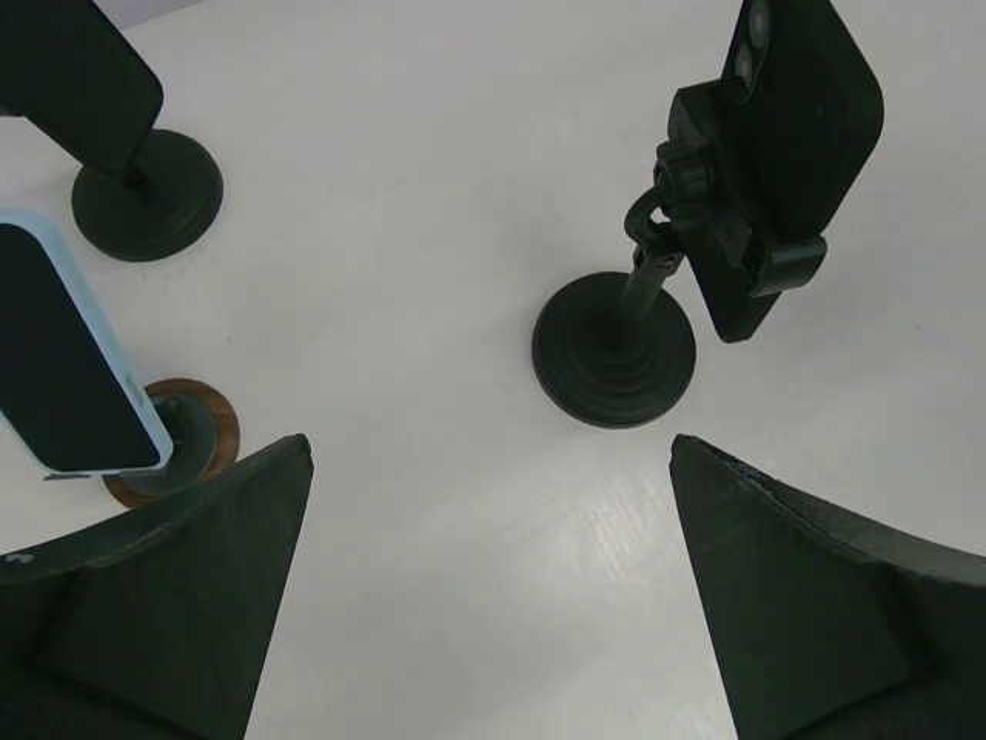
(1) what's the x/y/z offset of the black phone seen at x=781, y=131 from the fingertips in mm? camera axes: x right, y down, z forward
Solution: [95, -98, 46]
